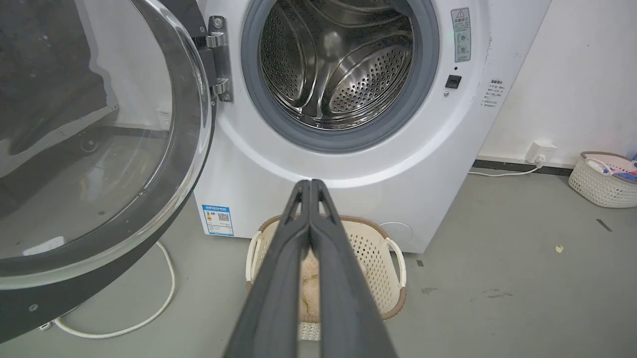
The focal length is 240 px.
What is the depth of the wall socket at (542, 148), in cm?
106.2
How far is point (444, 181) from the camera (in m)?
0.52
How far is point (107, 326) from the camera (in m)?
0.48
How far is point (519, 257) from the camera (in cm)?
71.4
